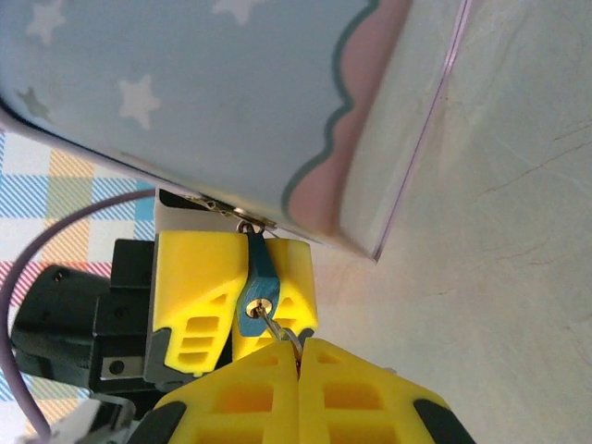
Q1. Any idea how far the padlock located at (x=253, y=287) is from the spot at (x=22, y=320)?
A1. 0.179 meters.

Q2. Taking depth into account, what's the distance between the key located at (x=265, y=315) and the spot at (x=118, y=392)?
A2. 0.095 meters.

Q3. Is it more than 0.11 meters from the camera to the spot at (x=118, y=392)? Answer yes or no.
A3. Yes.

Q4. Which one is less deep in the scene, the spot at (x=359, y=344) or the padlock located at (x=253, y=287)?
A4. The padlock located at (x=253, y=287).

Q5. Compare the depth of the spot at (x=338, y=360) and the key located at (x=265, y=315); which is closer to the camera?
A5. The spot at (x=338, y=360).

Q6. Where along the depth axis is the spot at (x=92, y=282), counting from the camera?
A6. 0.232 meters.

Q7. How distant is the spot at (x=359, y=344) from the spot at (x=92, y=282)?
A7. 0.239 meters.

